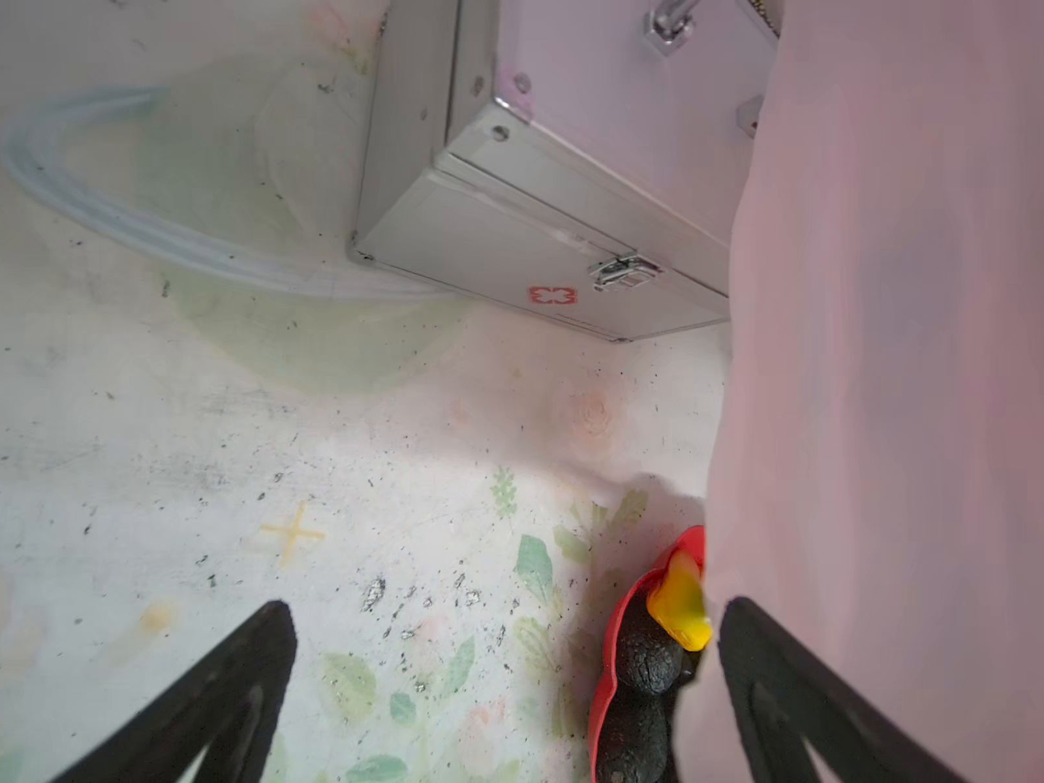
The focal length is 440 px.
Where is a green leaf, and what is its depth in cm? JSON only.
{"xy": [350, 675], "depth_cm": 24.1}
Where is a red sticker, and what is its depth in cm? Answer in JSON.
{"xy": [541, 295], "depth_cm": 29.7}
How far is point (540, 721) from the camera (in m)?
0.312
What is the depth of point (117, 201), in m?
0.202
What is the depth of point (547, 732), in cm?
31.5
